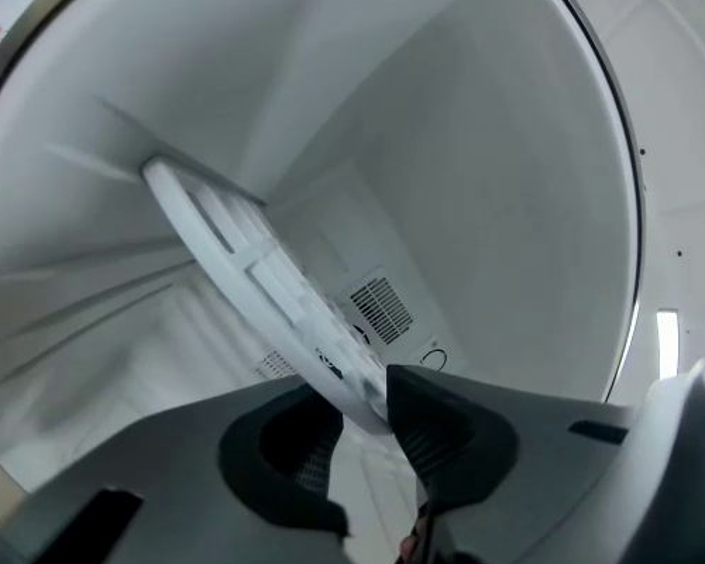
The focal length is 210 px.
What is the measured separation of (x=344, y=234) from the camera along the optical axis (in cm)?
22.3

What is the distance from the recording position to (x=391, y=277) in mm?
250

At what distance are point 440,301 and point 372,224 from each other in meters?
0.133

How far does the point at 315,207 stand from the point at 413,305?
169 millimetres

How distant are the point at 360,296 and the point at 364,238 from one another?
6.8 centimetres

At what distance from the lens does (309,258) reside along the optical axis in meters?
0.224

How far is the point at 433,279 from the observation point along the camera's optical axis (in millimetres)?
249

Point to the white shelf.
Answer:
(250,265)

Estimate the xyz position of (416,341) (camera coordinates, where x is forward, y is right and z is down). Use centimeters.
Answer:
(28.4, 8.8, 8.4)

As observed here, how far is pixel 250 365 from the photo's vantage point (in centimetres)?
24.8

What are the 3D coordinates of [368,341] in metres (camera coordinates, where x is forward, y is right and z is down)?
(0.268, 0.020, 0.077)

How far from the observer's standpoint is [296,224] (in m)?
0.211

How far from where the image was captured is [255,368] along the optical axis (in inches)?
9.88

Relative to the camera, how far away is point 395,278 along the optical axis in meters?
0.252

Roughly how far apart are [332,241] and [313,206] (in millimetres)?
42
